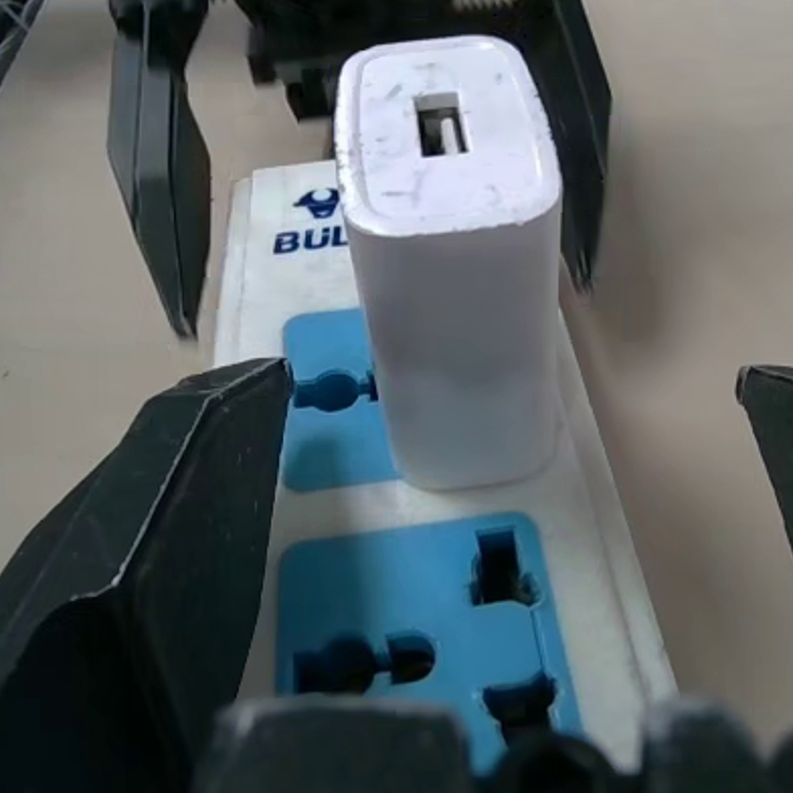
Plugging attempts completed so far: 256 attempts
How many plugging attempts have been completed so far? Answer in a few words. 256 attempts
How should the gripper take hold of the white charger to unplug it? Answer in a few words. Grip its sides, pull straight out
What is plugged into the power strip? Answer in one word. Charger
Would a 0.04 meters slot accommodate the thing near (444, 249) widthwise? yes
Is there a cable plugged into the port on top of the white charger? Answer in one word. No
